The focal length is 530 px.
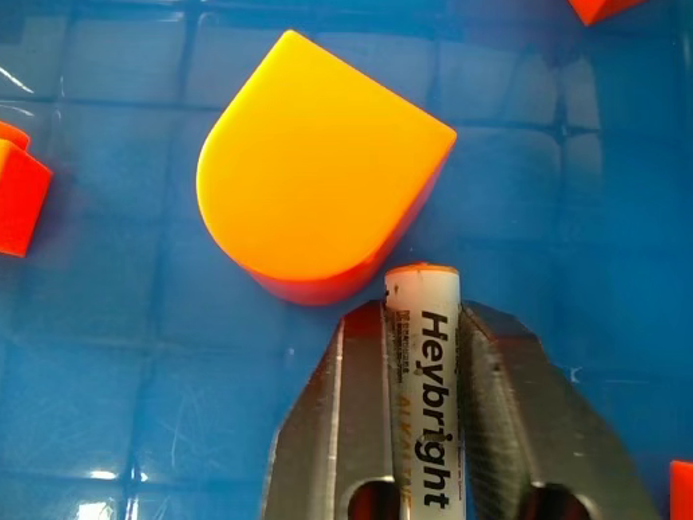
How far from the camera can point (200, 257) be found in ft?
0.388

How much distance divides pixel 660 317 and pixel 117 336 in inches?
4.67

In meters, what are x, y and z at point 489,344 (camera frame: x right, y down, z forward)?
(0.021, 0.013, 0.078)

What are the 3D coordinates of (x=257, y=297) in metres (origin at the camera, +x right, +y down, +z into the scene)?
(-0.020, 0.008, 0.116)

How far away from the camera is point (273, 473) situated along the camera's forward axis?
0.061 metres

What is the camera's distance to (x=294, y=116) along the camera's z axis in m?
0.086

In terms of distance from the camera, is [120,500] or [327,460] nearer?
[327,460]

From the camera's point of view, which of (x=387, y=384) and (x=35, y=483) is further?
(x=35, y=483)

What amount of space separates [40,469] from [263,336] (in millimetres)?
54

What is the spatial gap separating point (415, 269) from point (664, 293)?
0.062 meters

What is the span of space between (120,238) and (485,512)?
0.306 feet

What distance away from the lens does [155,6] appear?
133mm

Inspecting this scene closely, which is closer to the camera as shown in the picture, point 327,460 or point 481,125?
point 327,460

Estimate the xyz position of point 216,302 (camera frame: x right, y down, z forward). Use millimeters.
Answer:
(-28, 9, 116)

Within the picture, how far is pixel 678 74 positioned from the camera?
12.8cm

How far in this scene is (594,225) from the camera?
0.120m

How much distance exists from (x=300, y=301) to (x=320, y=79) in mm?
44

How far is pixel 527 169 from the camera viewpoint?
0.402 feet

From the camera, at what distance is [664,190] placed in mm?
122

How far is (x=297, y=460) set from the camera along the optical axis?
62mm

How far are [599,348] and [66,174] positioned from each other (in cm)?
12.6
